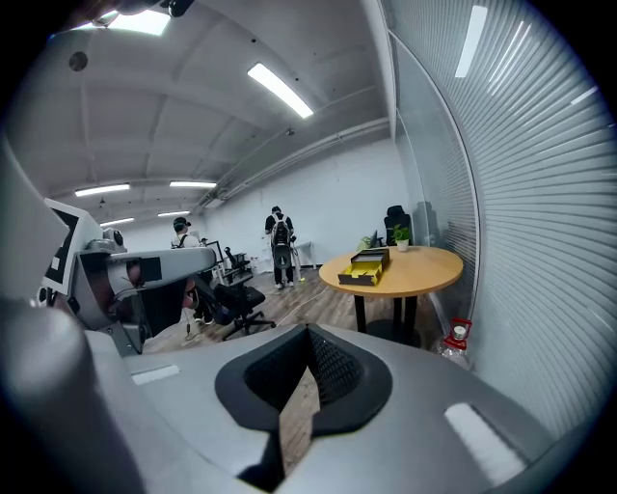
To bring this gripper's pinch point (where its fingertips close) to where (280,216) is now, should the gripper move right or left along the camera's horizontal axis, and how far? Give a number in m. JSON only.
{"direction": "left", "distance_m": 0.528}

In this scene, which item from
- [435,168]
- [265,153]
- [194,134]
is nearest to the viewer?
[435,168]

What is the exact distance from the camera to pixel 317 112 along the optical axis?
2.372 metres

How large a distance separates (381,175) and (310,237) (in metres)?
2.238

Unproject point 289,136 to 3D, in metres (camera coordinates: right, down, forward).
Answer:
(-0.478, -2.805, 3.131)

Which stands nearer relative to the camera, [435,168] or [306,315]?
[435,168]

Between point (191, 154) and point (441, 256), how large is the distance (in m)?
5.209

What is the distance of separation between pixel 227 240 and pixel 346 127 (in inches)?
228.77

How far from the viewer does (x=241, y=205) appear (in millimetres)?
4884

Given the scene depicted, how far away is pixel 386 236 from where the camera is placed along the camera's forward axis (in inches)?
113.57

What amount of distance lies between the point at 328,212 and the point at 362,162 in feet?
4.567

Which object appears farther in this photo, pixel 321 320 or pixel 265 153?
pixel 265 153

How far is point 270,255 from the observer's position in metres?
4.494

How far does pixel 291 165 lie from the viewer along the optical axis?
3.645m

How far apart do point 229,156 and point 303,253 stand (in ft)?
11.674

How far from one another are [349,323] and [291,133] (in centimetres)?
314.1

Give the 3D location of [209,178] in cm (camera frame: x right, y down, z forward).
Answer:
(-346.6, -245.2, 424.4)

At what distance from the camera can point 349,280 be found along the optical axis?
0.730m

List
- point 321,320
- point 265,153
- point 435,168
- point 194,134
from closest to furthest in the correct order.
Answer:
point 435,168, point 321,320, point 194,134, point 265,153

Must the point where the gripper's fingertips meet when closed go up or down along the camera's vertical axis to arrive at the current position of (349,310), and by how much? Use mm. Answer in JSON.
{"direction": "down", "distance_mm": 709}

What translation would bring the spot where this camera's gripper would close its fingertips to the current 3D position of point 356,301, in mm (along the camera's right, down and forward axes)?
(377, 364, 962)

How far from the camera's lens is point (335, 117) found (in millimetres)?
2603

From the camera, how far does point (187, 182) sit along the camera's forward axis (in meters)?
2.894

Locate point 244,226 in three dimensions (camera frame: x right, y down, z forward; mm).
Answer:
(-2321, -785, 4981)

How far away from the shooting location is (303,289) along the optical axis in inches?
102.26

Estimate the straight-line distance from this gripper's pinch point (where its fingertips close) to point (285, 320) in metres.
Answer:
1.873

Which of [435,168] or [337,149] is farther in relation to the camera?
[337,149]
